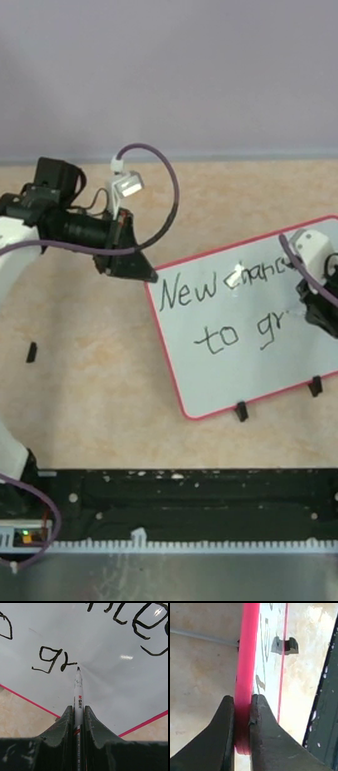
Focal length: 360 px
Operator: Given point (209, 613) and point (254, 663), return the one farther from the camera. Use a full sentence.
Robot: Of point (209, 613) and point (254, 663), the one sitting further away is point (209, 613).
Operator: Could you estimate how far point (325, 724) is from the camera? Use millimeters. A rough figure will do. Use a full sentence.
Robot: The distance from the camera to point (325, 724) is 494 mm.
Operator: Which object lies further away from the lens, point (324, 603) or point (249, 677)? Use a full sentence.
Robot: Of point (324, 603) and point (249, 677), the camera is farther from point (324, 603).
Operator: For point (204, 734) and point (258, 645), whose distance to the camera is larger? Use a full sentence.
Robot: Checking point (204, 734) against point (258, 645), the farther from the camera turns out to be point (258, 645).
